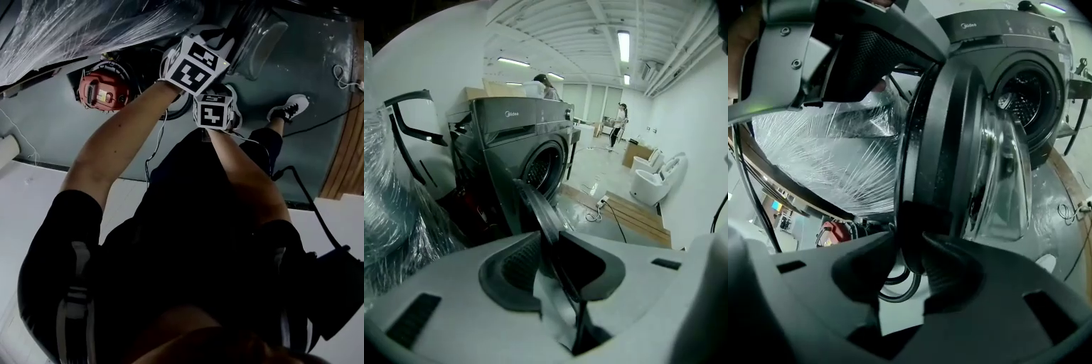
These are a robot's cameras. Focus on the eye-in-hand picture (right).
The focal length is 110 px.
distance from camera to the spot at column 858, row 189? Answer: 42.5cm from the camera.
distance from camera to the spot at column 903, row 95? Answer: 78.3cm from the camera.
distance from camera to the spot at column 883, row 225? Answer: 85.1cm from the camera.
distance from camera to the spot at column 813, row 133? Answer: 24.0cm from the camera.
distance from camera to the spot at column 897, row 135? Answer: 31.9cm from the camera.
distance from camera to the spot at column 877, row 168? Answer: 35.9cm from the camera.
